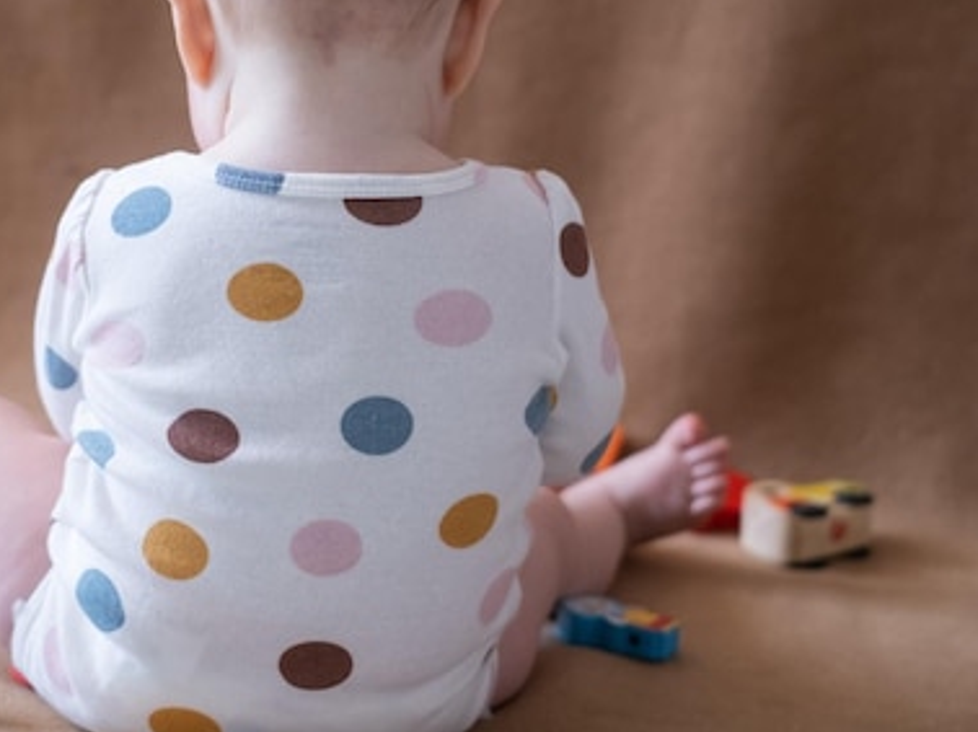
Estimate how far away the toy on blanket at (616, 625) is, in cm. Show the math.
Opposite edges: (554, 613), (680, 641)
Real span ≈ 8.3 cm
Span in pixels = √((680 − 554)² + (641 − 613)²) = 129 px
Focal length ≈ 2050 px
Distance = focal length × real span / span in pixels = 2050 × 8.3 / 129 = 131.9 cm
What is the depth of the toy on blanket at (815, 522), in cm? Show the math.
Opposite edges: (739, 522), (873, 524)
Real span ≈ 9.9 cm
Span in pixels = √((873 − 739)² + (524 − 522)²) = 134 px
Distance = focal length × real span / span in pixels = 2050 × 9.9 / 134 = 151.5 cm
